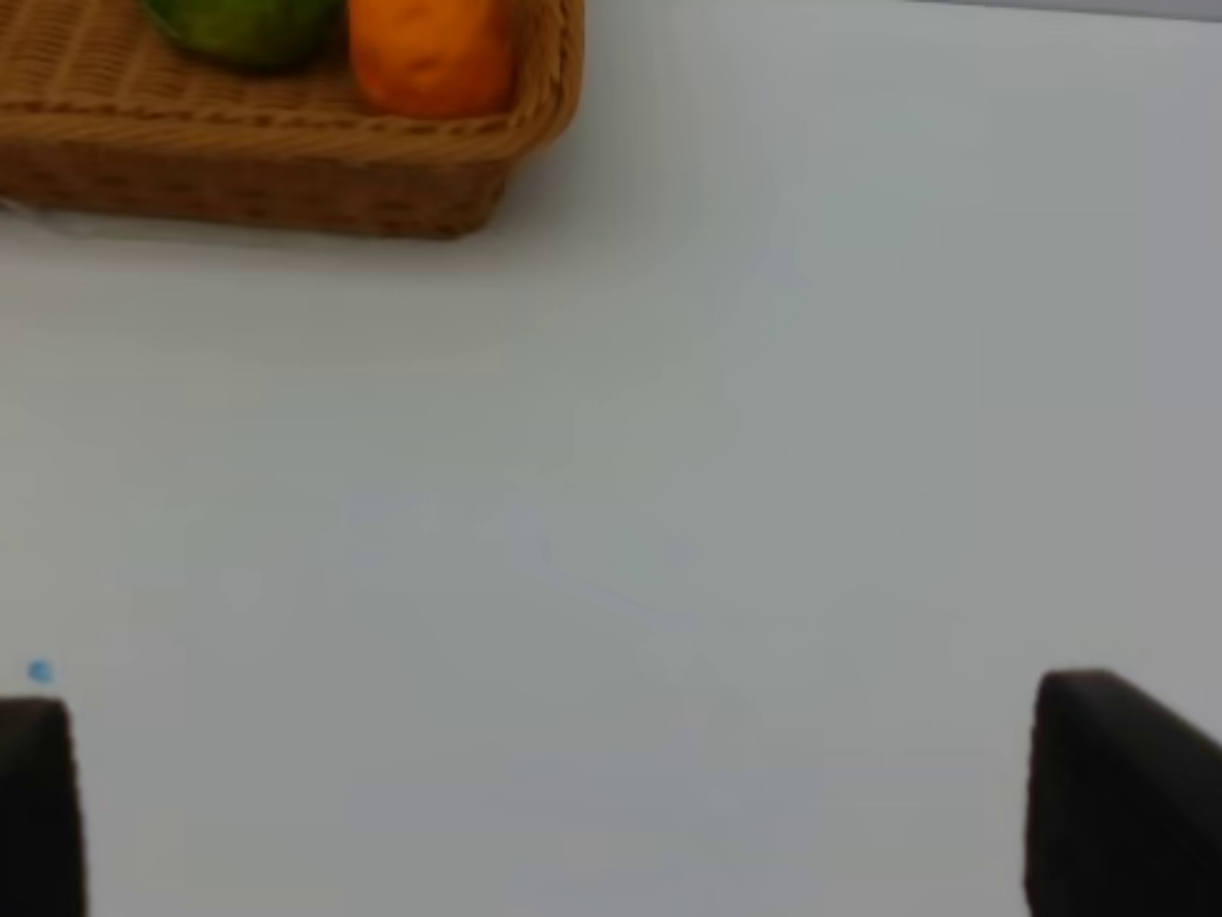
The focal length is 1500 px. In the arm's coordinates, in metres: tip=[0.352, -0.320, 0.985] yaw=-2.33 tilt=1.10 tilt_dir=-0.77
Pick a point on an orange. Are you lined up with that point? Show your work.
Orange: at (433, 23)
Where the gripper would land if lowered straight down: below the image
Error right in the image: about -0.022 m
Error up in the image: about 0.379 m
Image right, in the arm's axes = (cos(yaw), sin(yaw)) = (cos(-2.33), sin(-2.33)) = (-0.688, -0.725)
Image up, in the arm's axes = (-sin(yaw), cos(yaw)) = (0.725, -0.688)
Move = error right * image right + error up * image up = -0.022 * (-0.688, -0.725) + 0.379 * (0.725, -0.688) = (0.290, -0.245) m
Target = tip + move = (0.352, -0.320) + (0.290, -0.245) = (0.642, -0.565) m
Length of the move = sqrt(0.290^2 + (-0.245)^2) = 0.380 m
Lined up (within 0.02 m)? 0.380 >= 0.02, so no
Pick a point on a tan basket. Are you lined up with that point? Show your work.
Tan basket: at (128, 171)
Where the gripper would land if lowered straight down: below the image
Error right in the image: about -0.126 m
Error up in the image: about 0.339 m
Image right, in the arm's axes = (cos(yaw), sin(yaw)) = (cos(-2.33), sin(-2.33)) = (-0.688, -0.725)
Image up, in the arm's axes = (-sin(yaw), cos(yaw)) = (0.725, -0.688)
Move = error right * image right + error up * image up = -0.126 * (-0.688, -0.725) + 0.339 * (0.725, -0.688) = (0.332, -0.142) m
Target = tip + move = (0.352, -0.320) + (0.332, -0.142) = (0.684, -0.462) m
Length of the move = sqrt(0.332^2 + (-0.142)^2) = 0.361 m
Lined up (within 0.02 m)? 0.361 >= 0.02, so no
